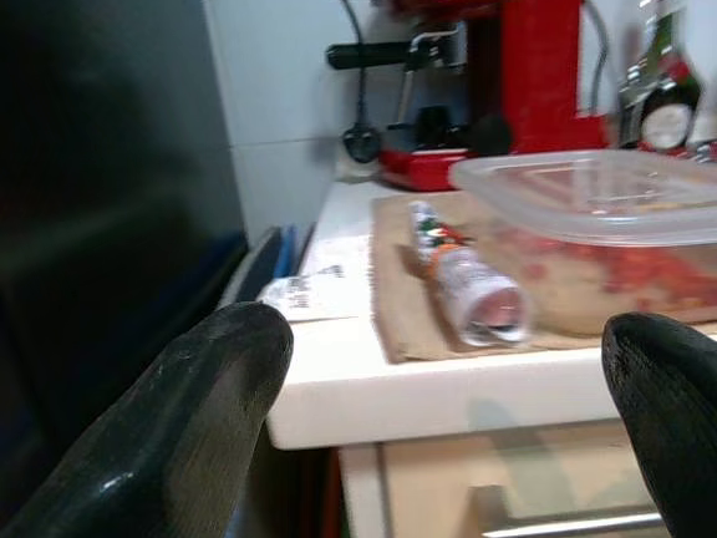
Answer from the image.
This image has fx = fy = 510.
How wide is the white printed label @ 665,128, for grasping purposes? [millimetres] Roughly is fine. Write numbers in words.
sixty-one millimetres

